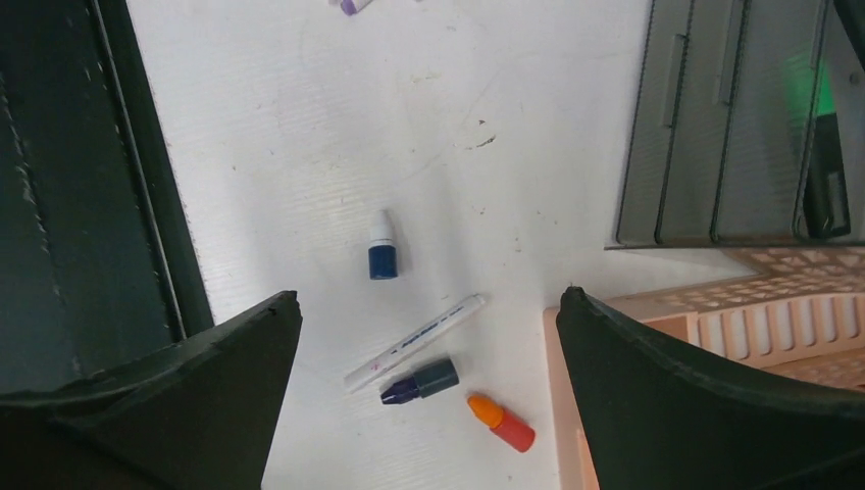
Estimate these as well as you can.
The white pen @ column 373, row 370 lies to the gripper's left.
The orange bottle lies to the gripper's right.
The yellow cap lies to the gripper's right.
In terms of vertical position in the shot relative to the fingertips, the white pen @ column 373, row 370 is further down.
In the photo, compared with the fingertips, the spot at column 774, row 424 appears lower.
